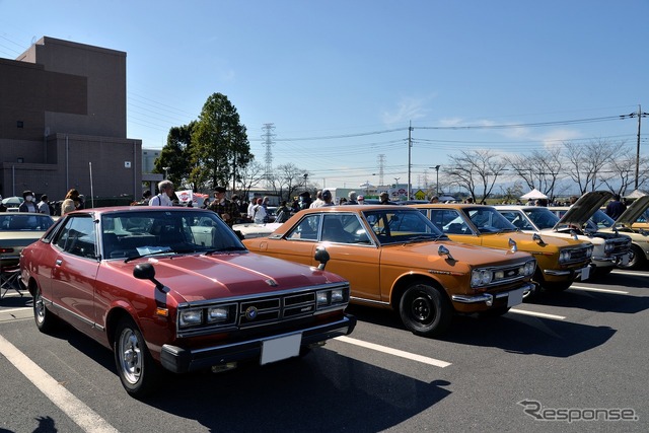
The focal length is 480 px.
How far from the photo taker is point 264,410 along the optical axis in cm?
369

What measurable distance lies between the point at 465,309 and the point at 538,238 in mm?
3153

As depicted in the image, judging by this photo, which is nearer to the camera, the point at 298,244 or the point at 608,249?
the point at 298,244

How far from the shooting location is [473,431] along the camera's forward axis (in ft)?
10.9

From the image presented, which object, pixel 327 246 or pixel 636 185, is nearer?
pixel 327 246

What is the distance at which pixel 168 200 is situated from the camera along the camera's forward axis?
829 centimetres

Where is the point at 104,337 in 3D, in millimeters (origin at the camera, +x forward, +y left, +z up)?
(4098, 1883, -1035)

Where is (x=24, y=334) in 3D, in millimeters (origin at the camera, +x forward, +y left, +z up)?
(5738, 3600, -1413)

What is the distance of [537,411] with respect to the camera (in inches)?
145

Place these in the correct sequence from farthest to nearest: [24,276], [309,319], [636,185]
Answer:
1. [636,185]
2. [24,276]
3. [309,319]

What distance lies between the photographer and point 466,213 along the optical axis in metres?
8.27

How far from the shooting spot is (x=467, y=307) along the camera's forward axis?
17.5ft

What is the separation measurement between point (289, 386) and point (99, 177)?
142 feet

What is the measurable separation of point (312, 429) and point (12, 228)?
8.97m

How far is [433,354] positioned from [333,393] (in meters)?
1.52

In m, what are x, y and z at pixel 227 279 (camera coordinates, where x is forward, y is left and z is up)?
(3.73, 0.76, -0.49)

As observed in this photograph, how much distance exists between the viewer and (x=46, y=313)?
561cm

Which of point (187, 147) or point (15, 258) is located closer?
point (15, 258)

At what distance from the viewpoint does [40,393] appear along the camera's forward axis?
13.0 ft

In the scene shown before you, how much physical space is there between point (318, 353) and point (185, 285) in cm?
205

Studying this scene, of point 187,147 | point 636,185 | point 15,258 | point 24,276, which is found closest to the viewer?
point 24,276

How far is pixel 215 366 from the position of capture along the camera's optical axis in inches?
134

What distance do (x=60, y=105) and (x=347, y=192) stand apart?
3346cm
